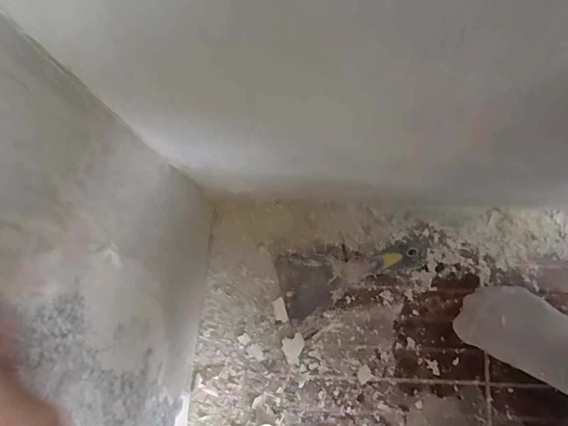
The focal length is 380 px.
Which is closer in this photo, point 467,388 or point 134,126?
point 134,126

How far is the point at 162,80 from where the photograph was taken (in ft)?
0.877

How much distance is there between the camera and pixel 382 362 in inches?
19.74

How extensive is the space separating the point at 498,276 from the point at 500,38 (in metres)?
0.416

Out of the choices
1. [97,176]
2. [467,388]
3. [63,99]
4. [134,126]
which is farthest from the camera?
[467,388]

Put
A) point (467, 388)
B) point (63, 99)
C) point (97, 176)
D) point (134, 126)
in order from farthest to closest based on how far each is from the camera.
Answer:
point (467, 388) → point (134, 126) → point (97, 176) → point (63, 99)

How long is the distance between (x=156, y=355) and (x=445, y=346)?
360mm

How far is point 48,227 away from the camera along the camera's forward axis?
0.262 meters

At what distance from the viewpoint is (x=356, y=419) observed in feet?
1.605

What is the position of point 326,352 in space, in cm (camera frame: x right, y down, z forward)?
(6.0, 18.9, 51.3)

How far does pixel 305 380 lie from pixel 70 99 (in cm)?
41.4

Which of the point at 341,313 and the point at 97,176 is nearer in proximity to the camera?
the point at 97,176

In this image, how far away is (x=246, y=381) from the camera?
518 millimetres

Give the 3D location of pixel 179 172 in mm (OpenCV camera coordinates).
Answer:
(-114, -46, 454)

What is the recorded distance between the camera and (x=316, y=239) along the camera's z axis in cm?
55.2

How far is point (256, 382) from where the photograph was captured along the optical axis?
1.692 feet

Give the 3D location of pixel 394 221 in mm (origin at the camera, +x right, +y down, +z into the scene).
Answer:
(163, 13, 543)

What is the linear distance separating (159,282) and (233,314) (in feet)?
0.496

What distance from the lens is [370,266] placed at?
512 millimetres

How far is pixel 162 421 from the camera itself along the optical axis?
0.430 metres

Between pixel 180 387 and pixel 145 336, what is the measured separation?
0.415 feet

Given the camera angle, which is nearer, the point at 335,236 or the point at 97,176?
the point at 97,176

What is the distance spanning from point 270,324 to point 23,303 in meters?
0.331
